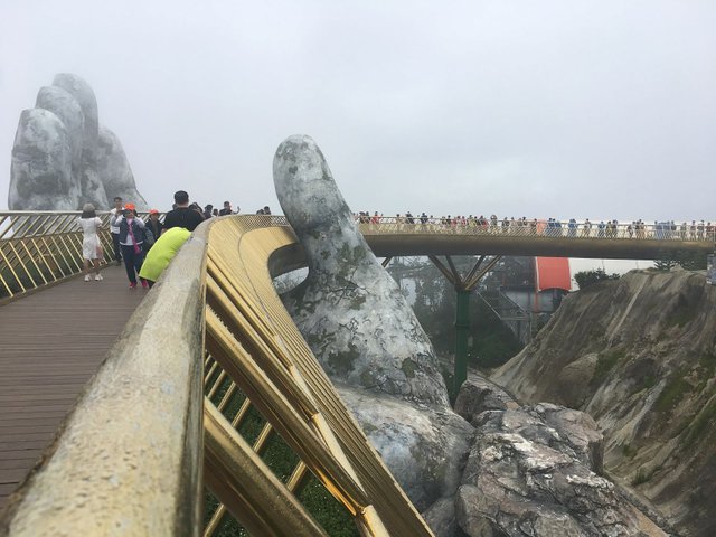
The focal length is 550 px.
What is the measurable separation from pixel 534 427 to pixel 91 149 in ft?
142

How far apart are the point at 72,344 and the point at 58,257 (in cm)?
775

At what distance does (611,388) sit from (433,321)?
2750cm

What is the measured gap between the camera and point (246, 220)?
40.3 ft

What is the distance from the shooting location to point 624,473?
1700 cm

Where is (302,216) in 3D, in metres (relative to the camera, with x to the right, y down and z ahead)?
(-1.69, -1.59, 16.89)

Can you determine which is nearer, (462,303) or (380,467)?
(380,467)

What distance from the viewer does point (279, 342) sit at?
8.57ft

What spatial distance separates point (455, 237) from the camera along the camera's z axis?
84.9ft

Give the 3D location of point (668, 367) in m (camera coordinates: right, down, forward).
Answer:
(11.11, 3.54, 19.81)

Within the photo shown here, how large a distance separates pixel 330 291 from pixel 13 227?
877 centimetres

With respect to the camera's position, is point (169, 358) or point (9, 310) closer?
point (169, 358)

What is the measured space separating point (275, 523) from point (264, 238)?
11.9 meters

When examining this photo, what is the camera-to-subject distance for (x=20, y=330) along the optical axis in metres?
5.92

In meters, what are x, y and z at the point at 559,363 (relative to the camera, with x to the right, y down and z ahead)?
(10.26, 4.80, 28.12)

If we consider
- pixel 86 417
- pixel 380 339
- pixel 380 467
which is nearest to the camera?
pixel 86 417

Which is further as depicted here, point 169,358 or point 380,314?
point 380,314

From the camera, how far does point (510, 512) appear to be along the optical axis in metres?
10.2

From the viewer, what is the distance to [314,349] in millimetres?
15641

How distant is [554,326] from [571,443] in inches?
757

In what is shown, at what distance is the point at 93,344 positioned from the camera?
5.45m

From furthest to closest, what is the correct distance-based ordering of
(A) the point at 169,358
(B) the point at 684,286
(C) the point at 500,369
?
(C) the point at 500,369 → (B) the point at 684,286 → (A) the point at 169,358

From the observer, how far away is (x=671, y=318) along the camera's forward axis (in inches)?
875
